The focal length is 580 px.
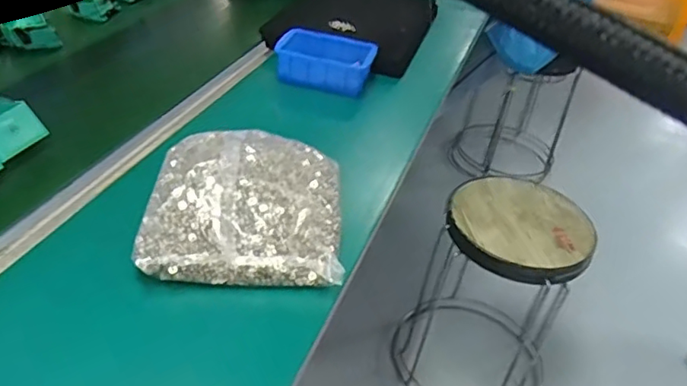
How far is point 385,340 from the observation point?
4.705 feet

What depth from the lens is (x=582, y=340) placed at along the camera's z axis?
1484 millimetres

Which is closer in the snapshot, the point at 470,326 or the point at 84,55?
the point at 84,55

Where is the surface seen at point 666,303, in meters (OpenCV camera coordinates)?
(1.101, 0.379, 2.000)

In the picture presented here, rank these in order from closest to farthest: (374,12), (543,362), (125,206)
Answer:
(125,206), (374,12), (543,362)

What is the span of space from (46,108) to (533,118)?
1.604 m

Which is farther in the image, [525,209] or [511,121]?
[511,121]

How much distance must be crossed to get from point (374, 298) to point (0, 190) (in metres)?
0.969

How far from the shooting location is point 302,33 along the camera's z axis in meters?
0.940

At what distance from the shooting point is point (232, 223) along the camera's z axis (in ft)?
1.881

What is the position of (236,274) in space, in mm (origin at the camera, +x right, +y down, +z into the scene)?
(-103, 79, 558)

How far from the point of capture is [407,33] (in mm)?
1063

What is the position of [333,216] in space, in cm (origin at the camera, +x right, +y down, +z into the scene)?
(-1.1, 2.6, 62.0)

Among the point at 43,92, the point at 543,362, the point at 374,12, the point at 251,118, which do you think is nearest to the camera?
the point at 251,118

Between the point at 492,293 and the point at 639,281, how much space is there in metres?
0.843

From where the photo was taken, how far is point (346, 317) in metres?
1.378

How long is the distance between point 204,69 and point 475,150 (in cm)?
118.0

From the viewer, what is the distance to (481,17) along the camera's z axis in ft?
4.186

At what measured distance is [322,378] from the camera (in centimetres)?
128.1

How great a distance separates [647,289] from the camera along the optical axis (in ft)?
6.691

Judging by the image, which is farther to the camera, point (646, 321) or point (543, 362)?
point (646, 321)

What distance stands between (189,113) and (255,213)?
289mm

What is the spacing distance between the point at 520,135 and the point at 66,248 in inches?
72.31
